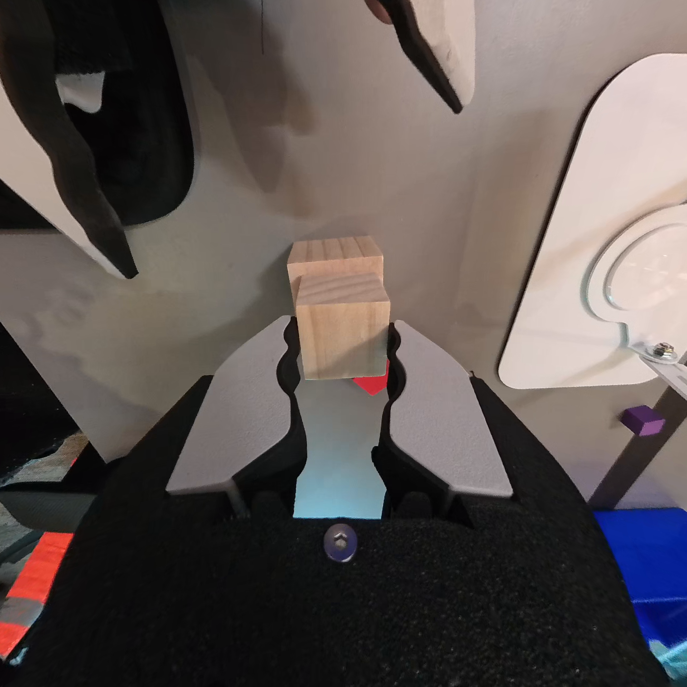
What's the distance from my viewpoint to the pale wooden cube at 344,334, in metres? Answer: 0.12 m
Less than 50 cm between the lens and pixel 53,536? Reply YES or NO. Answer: NO
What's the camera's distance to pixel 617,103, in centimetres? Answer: 16 cm
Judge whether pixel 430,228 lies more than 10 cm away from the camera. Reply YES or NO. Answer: YES
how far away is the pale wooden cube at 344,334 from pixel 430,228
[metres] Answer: 0.12 m
